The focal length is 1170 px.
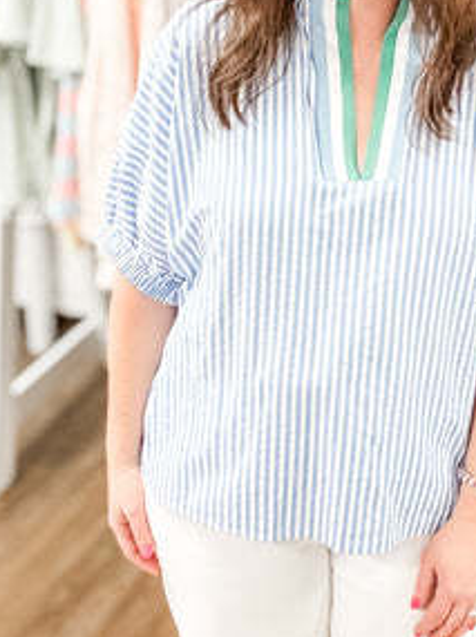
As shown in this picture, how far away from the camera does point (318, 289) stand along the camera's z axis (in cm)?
95

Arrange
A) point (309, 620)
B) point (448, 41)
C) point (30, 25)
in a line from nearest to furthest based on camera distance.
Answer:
1. point (448, 41)
2. point (309, 620)
3. point (30, 25)

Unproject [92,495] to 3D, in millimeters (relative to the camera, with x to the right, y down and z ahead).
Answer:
(-299, 365, 2468)

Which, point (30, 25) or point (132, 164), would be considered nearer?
point (132, 164)

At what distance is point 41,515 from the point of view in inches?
94.7

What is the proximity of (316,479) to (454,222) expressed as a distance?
25 centimetres

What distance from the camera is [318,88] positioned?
0.96 m

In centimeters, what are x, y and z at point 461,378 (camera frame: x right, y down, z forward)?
(19, 5, 100)

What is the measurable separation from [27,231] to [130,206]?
2003 millimetres

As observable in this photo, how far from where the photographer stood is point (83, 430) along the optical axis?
271cm

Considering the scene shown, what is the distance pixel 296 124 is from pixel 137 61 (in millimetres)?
1130

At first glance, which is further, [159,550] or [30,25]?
[30,25]

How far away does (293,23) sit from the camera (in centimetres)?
96

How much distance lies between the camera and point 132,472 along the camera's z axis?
115 cm

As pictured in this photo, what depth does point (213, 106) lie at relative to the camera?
3.16 ft

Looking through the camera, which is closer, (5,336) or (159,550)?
(159,550)

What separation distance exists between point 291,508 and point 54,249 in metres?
2.09

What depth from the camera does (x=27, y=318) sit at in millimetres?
3073

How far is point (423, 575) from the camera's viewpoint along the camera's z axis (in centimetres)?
104

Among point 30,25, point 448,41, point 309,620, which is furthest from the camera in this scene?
point 30,25

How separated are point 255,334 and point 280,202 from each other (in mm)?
117

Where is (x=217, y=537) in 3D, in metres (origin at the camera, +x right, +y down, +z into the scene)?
(-0.02, 0.19, 1.06)

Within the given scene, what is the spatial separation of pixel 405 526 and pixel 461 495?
0.06 meters
